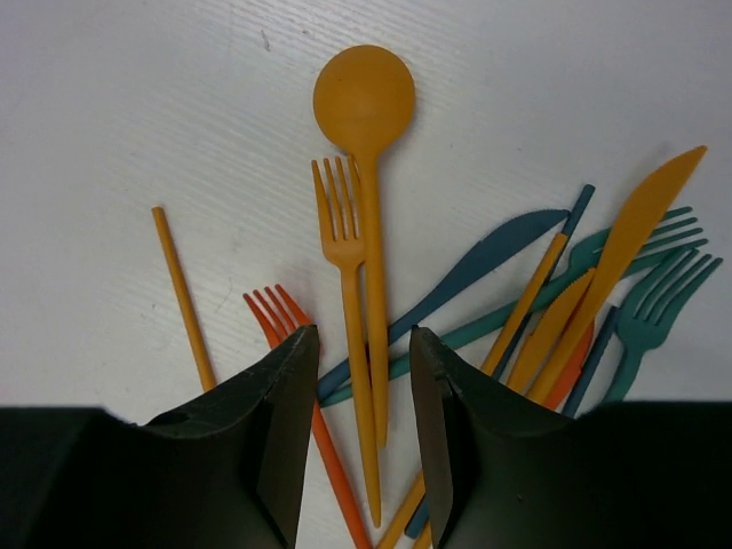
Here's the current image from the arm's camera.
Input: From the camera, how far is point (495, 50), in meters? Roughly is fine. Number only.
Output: 0.18
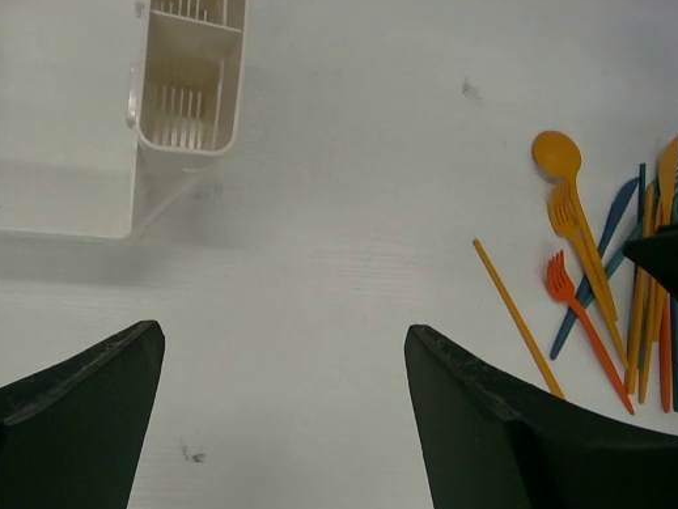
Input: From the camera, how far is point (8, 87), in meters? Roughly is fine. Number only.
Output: 0.32
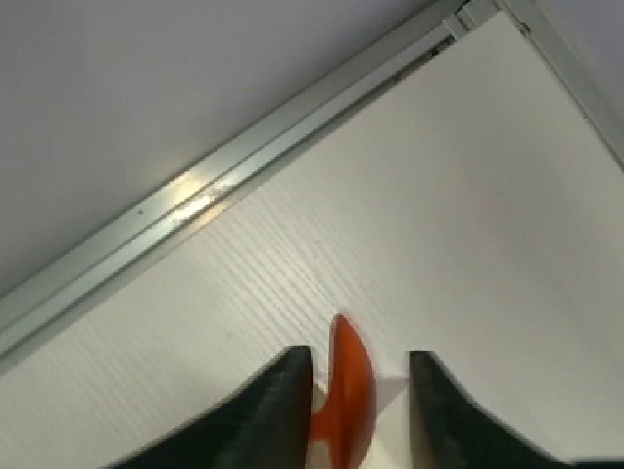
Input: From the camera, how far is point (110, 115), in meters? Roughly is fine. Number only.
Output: 0.25
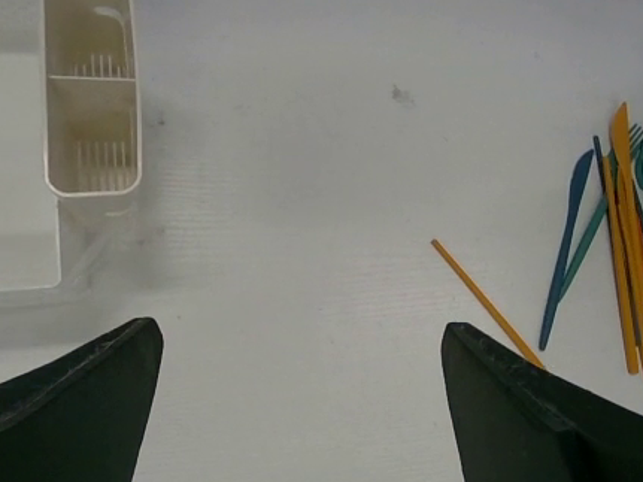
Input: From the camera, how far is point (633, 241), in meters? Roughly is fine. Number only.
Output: 0.50
